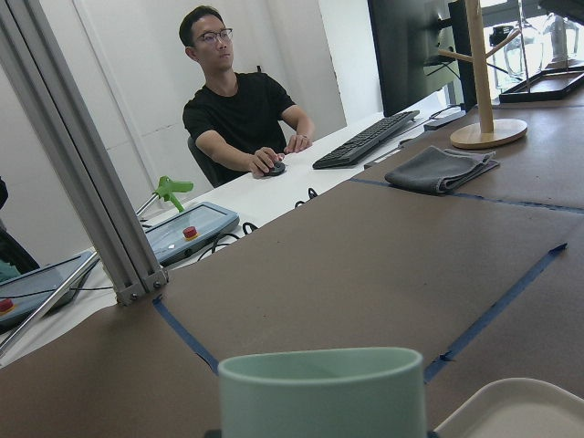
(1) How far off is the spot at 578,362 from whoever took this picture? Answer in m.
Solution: 0.293m.
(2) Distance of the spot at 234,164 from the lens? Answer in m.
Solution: 1.511m.
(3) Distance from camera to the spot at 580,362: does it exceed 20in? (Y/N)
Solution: N.
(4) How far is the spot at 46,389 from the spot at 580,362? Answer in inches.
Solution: 19.5in.
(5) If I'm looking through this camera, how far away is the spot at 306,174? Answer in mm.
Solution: 1236mm.
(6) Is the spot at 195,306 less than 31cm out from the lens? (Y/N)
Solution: N.
